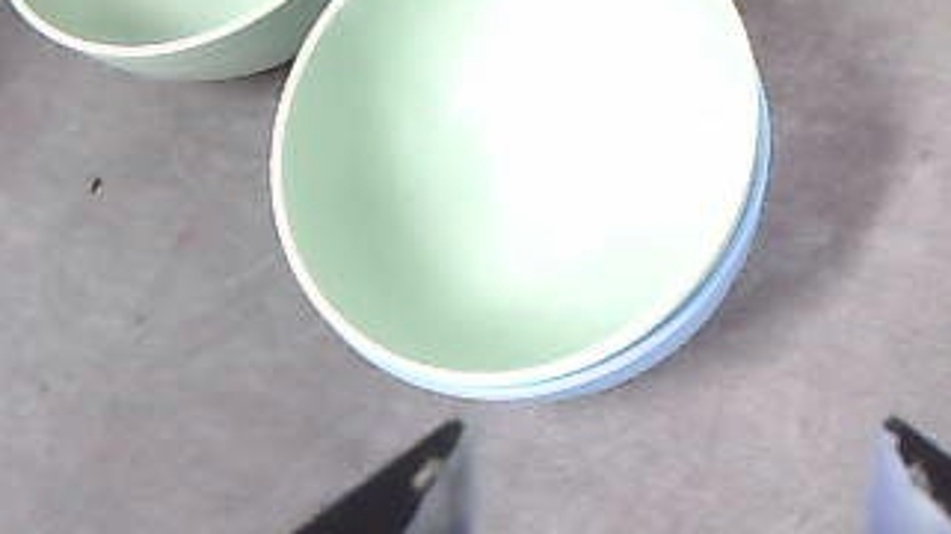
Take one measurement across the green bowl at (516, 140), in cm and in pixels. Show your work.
Real span ≈ 13.2 cm
Edges: (304, 283), (728, 0)
Span in the image = √((728 − 304)² + (283 − 0)²) = 510 px
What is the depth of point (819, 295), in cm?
38.7
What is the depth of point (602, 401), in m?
0.386
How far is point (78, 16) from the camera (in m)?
0.436
